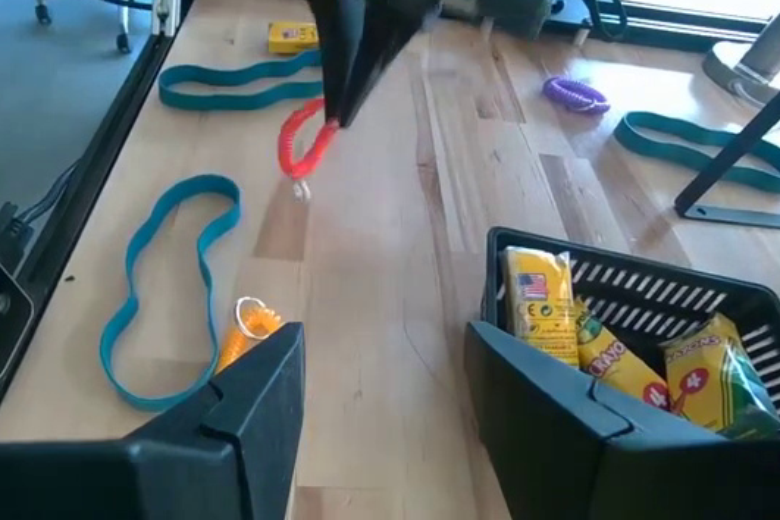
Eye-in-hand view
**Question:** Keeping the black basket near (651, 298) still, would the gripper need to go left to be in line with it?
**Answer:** No

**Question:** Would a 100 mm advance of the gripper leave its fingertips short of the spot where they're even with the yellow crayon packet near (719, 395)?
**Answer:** No

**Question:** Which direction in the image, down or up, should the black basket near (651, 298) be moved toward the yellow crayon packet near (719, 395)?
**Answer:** Down

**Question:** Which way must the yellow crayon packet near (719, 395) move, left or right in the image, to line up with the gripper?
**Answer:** Left

